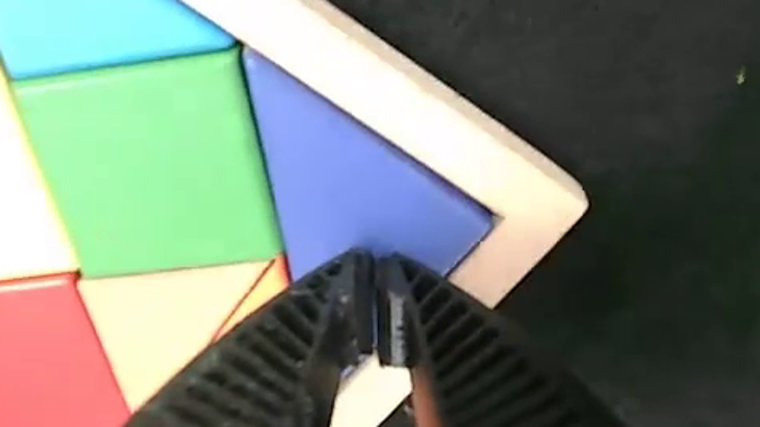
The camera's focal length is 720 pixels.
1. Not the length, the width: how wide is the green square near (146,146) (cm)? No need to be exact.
Probably around 4 centimeters.
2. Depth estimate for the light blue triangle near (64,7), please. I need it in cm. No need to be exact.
11 centimeters, roughly.
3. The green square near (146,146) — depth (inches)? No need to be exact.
It's 5 inches away.
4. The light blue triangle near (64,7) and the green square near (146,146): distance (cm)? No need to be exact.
Roughly 2 centimeters.
